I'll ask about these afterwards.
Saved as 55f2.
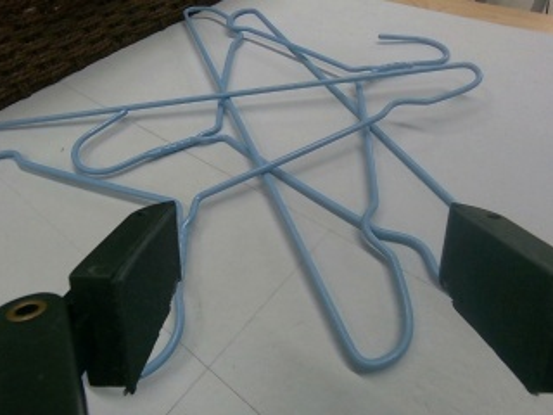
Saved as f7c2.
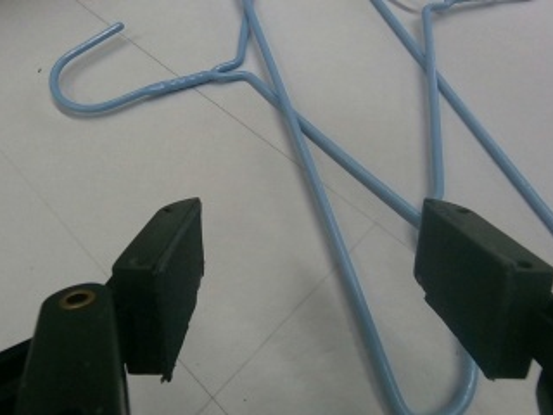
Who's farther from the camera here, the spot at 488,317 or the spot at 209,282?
It's the spot at 209,282.
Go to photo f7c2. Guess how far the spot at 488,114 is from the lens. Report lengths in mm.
Roughly 188 mm from the viewpoint.
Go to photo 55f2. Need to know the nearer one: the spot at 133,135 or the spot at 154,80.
The closer one is the spot at 133,135.
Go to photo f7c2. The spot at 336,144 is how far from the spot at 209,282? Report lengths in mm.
About 87 mm apart.
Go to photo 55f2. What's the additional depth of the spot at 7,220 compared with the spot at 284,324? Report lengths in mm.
Around 55 mm deeper.
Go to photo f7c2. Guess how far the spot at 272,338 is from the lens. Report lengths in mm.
136 mm from the camera.
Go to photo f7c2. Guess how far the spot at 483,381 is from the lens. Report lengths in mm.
It's 127 mm away.
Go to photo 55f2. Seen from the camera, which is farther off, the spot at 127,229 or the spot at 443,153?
Farther: the spot at 443,153
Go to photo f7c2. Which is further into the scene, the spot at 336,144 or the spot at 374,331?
My answer is the spot at 336,144.
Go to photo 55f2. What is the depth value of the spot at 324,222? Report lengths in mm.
Maybe 207 mm.
